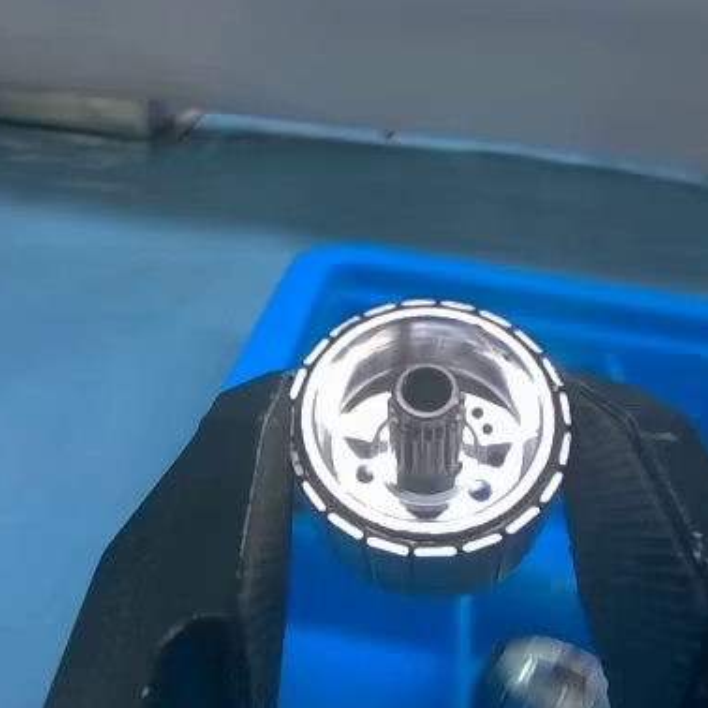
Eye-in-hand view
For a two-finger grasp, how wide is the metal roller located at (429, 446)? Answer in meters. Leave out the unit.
0.034
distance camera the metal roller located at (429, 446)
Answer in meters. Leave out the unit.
0.086
